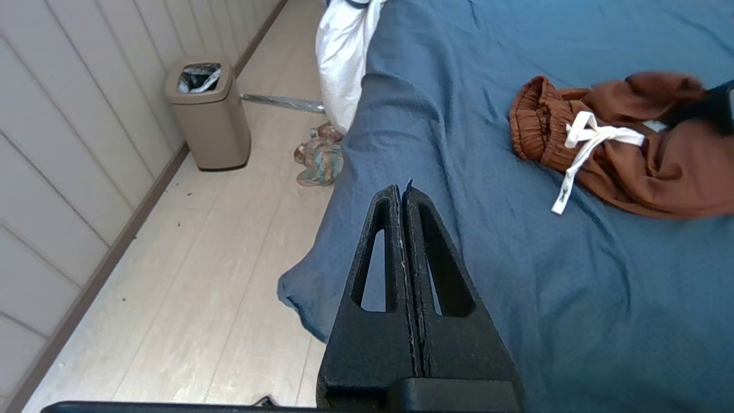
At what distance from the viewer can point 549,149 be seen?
0.419m

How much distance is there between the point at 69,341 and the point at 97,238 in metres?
0.243

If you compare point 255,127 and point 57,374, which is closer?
point 57,374

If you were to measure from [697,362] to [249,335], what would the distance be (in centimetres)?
79.5

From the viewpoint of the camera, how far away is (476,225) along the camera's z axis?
0.388 meters

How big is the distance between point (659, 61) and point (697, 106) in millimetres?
285

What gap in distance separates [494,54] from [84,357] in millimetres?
1062

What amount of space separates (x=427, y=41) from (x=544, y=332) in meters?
0.457

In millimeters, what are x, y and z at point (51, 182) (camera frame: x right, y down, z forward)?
(-662, -64, 782)

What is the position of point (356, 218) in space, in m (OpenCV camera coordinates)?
(-0.012, 0.006, 0.414)

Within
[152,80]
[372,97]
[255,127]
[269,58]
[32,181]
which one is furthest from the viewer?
[269,58]

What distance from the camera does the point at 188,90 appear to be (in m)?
1.056

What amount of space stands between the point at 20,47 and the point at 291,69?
0.952 m

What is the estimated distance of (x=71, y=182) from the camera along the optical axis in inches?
32.51

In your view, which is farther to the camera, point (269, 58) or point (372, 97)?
point (269, 58)

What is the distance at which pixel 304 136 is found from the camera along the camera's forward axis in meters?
1.278

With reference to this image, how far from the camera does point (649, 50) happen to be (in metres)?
0.646

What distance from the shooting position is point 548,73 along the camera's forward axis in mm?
583

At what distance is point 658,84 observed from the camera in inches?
16.69

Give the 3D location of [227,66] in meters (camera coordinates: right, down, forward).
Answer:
(-0.395, -0.412, 1.054)

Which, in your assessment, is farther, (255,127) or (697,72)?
(255,127)

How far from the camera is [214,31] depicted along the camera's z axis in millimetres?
1279

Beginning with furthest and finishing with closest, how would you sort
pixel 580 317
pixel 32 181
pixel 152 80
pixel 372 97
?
pixel 152 80 > pixel 32 181 > pixel 372 97 > pixel 580 317
